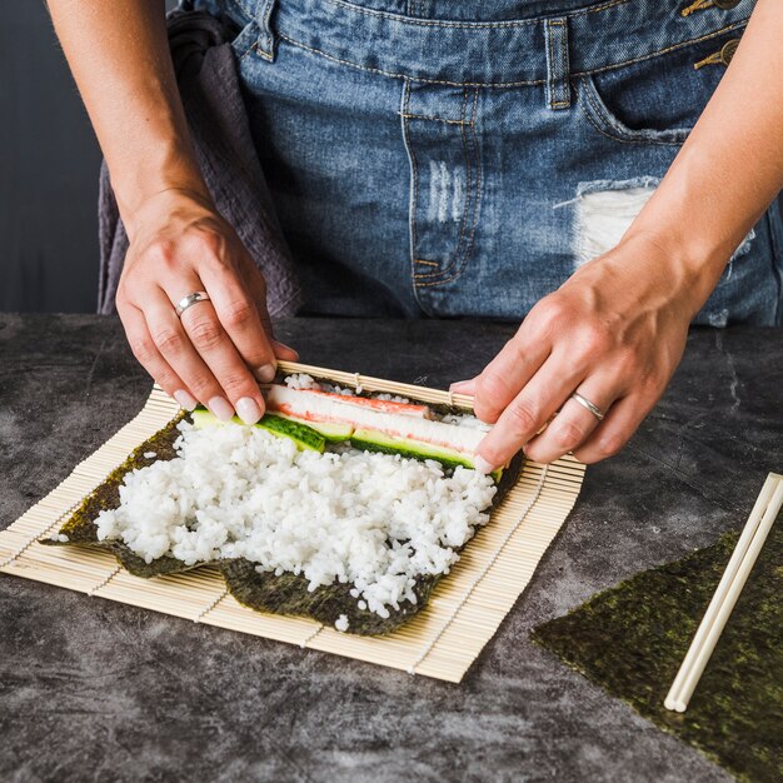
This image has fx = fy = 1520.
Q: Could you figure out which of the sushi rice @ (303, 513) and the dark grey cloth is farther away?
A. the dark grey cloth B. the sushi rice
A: A.
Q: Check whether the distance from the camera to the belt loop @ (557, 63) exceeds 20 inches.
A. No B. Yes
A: B.
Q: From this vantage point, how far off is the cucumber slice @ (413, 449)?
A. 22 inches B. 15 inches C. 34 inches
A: C.
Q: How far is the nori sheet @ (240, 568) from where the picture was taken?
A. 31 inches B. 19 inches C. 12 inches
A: A.
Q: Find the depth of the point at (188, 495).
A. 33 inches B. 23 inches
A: A.
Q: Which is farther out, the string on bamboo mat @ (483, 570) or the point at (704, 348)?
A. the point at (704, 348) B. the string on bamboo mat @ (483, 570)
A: A.
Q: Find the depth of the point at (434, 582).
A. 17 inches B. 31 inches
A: B.
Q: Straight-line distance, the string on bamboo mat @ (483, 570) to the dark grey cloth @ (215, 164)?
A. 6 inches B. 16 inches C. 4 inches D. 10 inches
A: B.
